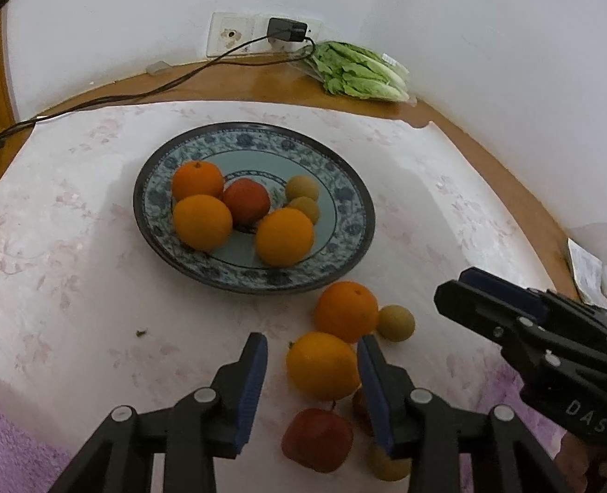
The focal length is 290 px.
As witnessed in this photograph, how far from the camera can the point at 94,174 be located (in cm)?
18.8

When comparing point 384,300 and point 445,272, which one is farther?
point 445,272

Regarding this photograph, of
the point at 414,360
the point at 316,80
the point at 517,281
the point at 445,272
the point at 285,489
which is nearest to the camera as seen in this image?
the point at 285,489

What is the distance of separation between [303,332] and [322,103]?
34.1cm

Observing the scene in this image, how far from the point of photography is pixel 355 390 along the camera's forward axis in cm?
13.9

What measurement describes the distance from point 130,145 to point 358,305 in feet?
0.80

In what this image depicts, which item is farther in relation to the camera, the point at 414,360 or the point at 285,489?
the point at 414,360

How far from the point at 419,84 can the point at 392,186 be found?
47.8 centimetres

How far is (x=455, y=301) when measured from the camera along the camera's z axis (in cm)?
12.3

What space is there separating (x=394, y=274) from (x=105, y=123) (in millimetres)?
328

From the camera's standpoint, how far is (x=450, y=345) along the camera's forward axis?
180mm

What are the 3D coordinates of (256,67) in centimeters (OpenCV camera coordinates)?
(-8.2, -31.0, 41.6)

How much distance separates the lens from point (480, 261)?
0.818 ft

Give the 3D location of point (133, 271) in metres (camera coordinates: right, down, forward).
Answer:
(-0.104, 0.014, 0.151)

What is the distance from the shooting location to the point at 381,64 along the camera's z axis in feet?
1.38

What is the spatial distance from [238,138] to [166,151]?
6.8 centimetres

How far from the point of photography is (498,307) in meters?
0.11

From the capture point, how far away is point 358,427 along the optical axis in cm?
13.1

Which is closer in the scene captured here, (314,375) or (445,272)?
(314,375)

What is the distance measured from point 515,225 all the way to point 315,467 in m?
0.38

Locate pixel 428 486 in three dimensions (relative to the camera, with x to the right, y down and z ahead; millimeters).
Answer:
(27, 50, 40)

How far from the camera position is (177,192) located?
0.557 ft

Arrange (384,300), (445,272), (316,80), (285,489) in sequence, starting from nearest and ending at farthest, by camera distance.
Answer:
(285,489), (384,300), (445,272), (316,80)
